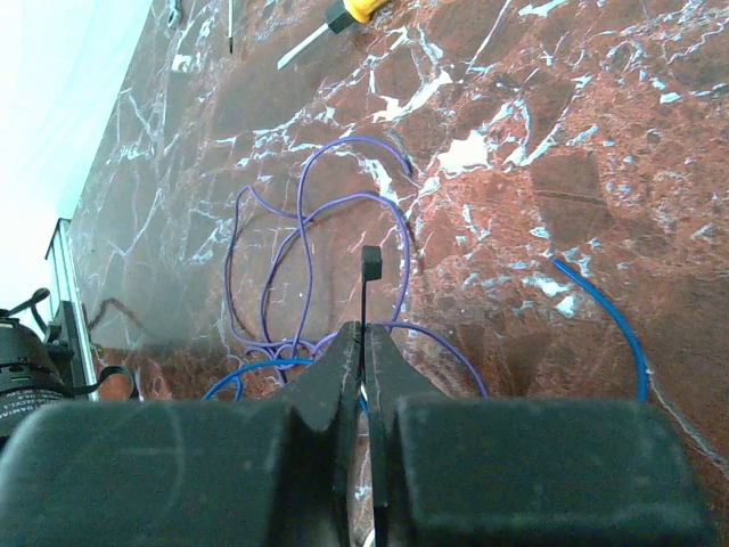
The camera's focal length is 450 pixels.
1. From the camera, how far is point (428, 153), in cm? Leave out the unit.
18.0
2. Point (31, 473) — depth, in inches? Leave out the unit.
1.3
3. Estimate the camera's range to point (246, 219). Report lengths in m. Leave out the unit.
0.274
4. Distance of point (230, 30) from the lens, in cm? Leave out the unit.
35.3
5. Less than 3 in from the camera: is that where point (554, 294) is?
no
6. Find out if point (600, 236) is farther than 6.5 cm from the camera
yes
